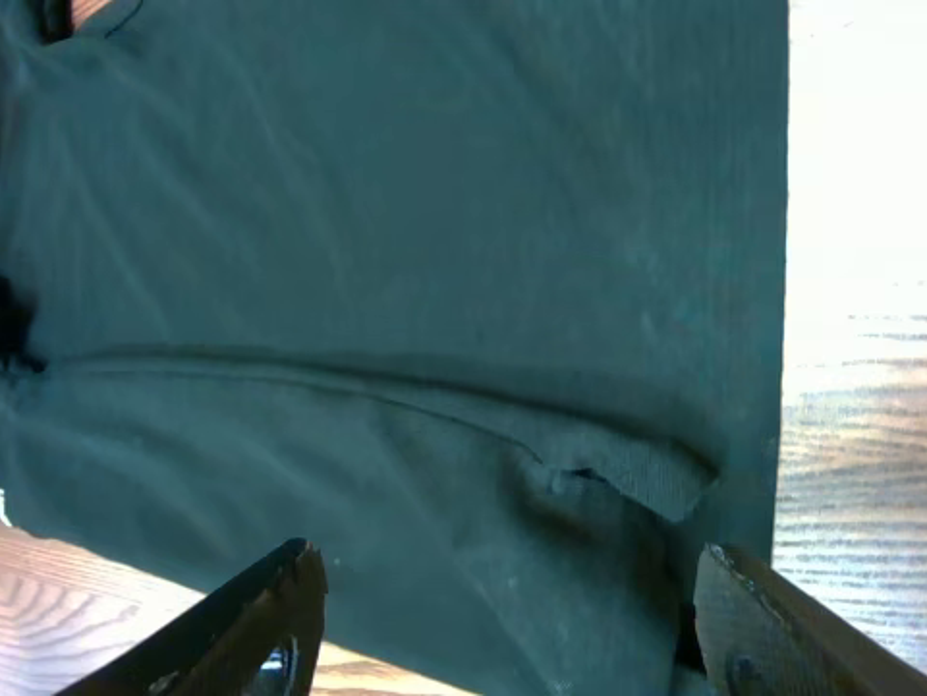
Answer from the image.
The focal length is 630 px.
<question>Holding the gripper still, which way must the tiny white tag @ (0, 493) be shifted, right or left as the camera sees it, to end up at the gripper?
Options: right | left</question>
<answer>right</answer>
<question>If the gripper slid straight sideways into the tiny white tag @ (0, 493), which side of the tiny white tag @ (0, 493), as the camera sees it, would not take the hit, left or right?
Options: right | left</question>
<answer>left</answer>
